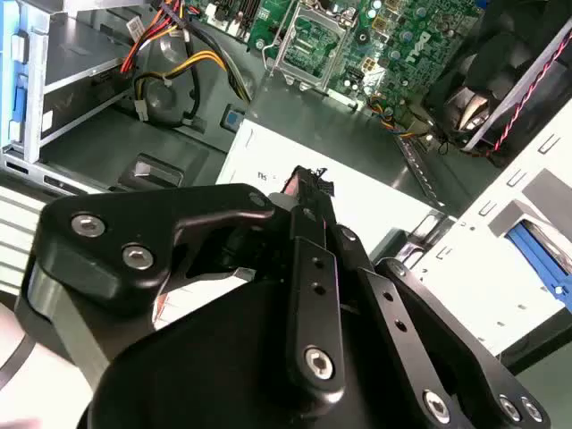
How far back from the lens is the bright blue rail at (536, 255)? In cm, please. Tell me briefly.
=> Somewhere near 32.6 centimeters.
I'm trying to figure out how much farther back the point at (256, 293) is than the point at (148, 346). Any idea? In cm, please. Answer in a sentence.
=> Depth difference is 2.4 centimeters.
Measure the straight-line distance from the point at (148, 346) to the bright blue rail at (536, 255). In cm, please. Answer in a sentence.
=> They're about 37.0 centimeters apart.
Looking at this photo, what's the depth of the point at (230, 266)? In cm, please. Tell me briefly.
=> Approximately 10.7 centimeters.
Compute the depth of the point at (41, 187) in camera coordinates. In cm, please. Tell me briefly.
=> Close to 21.6 centimeters.
